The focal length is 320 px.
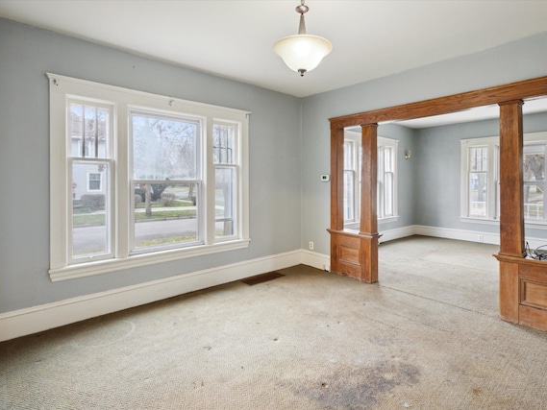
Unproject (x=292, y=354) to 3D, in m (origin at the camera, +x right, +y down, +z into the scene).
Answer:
(0.15, 1.18, 2.53)

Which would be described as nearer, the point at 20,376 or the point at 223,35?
the point at 20,376

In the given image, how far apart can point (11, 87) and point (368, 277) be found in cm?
429

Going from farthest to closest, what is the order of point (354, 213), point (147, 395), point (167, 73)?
point (354, 213), point (167, 73), point (147, 395)

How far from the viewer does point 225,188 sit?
4411 mm

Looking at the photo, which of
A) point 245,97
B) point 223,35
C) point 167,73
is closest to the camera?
point 223,35

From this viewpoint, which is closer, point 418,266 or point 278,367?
point 278,367

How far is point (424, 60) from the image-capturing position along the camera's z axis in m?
3.54

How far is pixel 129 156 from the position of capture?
352 centimetres

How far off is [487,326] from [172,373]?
2795 mm

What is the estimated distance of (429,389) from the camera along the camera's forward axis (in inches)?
81.3

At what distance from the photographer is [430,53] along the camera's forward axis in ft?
10.9

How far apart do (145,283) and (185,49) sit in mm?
2552

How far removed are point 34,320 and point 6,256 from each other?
62cm

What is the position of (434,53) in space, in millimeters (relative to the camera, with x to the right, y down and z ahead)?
(1700, -1606, 3334)

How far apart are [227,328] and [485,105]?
11.1ft

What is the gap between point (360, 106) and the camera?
4.35 m

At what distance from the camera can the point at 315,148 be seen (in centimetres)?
499

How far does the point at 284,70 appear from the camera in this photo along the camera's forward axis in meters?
3.92

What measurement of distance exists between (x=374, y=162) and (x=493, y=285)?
7.27ft

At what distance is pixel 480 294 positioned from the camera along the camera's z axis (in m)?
3.78

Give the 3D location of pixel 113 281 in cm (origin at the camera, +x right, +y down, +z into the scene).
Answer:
(-166, 80, 341)

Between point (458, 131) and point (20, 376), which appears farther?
point (458, 131)
